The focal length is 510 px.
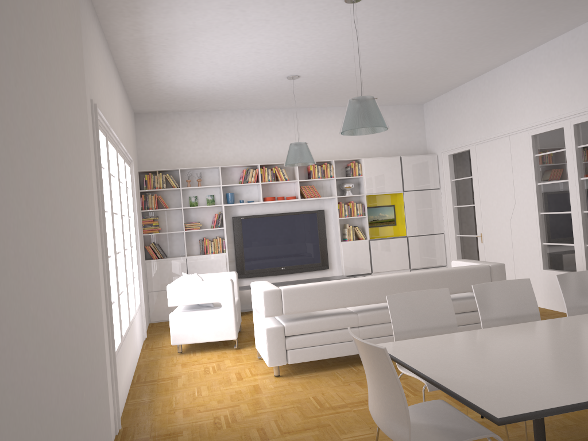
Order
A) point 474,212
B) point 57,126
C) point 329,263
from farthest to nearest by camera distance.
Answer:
point 474,212 → point 329,263 → point 57,126

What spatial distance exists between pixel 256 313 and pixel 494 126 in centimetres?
479

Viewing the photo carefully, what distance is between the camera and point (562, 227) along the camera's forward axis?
21.6 ft

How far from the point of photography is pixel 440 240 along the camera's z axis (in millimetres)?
9412

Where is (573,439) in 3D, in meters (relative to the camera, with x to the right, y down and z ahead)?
(1.73, 1.42, 3.16)

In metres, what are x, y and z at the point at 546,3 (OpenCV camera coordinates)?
(2.59, -2.12, 5.23)

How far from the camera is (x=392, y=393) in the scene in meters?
2.26

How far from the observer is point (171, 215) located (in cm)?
864

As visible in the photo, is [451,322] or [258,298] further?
[258,298]

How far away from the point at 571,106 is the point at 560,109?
0.60 feet

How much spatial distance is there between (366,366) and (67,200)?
5.11 feet

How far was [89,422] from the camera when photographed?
197 centimetres

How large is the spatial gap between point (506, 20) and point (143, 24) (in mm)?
3897

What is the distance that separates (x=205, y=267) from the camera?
27.7ft

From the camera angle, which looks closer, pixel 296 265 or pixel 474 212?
pixel 296 265

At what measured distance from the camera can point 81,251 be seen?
81.5 inches

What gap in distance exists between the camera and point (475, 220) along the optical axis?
985cm

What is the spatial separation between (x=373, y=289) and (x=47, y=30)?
12.9 ft

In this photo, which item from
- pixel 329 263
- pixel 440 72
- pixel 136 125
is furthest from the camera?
pixel 329 263

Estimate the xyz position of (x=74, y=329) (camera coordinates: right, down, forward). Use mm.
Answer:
(-786, 431, 1827)

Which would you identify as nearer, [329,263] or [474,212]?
[329,263]

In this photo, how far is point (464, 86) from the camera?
8.46m

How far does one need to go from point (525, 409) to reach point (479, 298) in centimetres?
177
